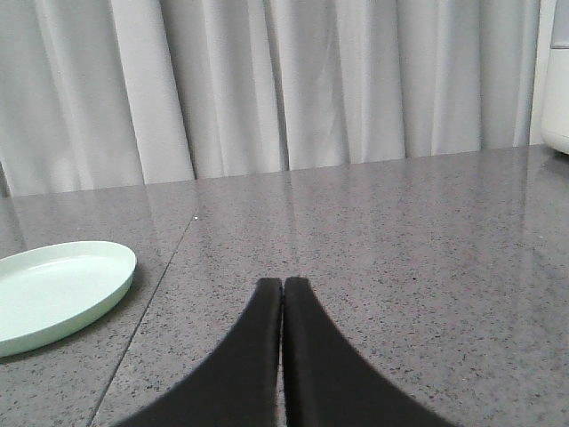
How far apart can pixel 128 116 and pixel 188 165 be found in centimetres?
13.2

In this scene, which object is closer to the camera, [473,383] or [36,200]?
[473,383]

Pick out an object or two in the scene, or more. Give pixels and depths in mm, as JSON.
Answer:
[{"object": "plate", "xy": [57, 294], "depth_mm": 432}]

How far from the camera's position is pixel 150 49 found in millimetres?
720

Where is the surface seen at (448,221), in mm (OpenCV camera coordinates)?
(192, 27, 510)

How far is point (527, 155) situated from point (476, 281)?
0.46m

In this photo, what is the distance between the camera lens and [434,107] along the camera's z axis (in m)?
0.78

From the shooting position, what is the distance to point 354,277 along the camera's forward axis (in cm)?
40.6

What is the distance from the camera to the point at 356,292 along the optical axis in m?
0.38

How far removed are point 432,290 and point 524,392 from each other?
12.0 centimetres

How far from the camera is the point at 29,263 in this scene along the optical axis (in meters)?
0.49

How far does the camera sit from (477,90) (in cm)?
76.4

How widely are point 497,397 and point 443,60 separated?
2.026 ft

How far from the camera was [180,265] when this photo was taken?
1.540 ft

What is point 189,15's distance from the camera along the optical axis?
0.72m

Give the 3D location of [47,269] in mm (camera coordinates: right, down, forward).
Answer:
(-256, 79, 486)

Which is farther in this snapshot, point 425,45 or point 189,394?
point 425,45

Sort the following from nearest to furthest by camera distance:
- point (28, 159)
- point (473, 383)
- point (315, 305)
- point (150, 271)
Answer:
point (315, 305)
point (473, 383)
point (150, 271)
point (28, 159)
